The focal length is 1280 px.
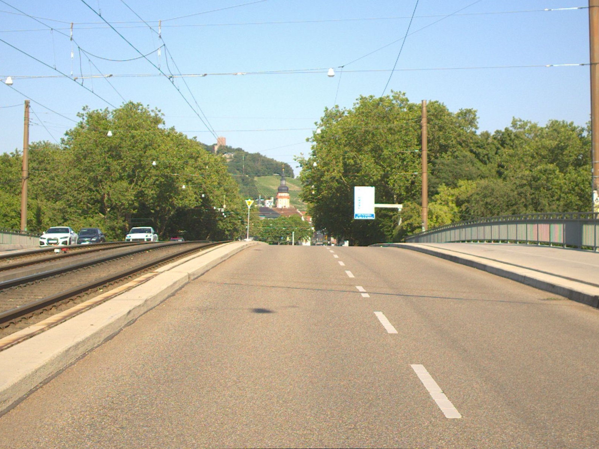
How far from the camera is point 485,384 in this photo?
35.3ft

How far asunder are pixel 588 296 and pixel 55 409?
12558mm

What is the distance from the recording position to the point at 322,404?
966 cm

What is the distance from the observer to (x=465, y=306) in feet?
61.6

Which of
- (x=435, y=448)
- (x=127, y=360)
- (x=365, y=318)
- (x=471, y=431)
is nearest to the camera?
(x=435, y=448)

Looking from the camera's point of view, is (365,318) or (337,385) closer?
(337,385)

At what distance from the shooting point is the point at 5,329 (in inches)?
578

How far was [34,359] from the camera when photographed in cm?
1102

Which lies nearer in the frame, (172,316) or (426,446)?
(426,446)

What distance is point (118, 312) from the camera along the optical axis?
15.7 m

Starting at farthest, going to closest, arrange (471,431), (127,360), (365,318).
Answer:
(365,318) > (127,360) > (471,431)

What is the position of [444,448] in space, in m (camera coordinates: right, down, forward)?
(0.90, 1.38, 7.97)

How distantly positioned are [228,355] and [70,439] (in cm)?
458

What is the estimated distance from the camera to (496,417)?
9.13 metres

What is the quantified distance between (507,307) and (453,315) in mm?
1630

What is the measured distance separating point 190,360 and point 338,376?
5.72 feet

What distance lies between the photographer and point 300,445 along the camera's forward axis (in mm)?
8038

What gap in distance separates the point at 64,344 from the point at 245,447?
4540mm

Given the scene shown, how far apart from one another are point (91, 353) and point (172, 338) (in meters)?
1.81

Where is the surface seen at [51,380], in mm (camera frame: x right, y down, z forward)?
(-2070, 1294, 10720)

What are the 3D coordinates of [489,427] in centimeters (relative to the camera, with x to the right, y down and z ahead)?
(129, 137, 870)

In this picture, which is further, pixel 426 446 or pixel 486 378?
pixel 486 378

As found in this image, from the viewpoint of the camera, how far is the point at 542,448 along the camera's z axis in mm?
8031
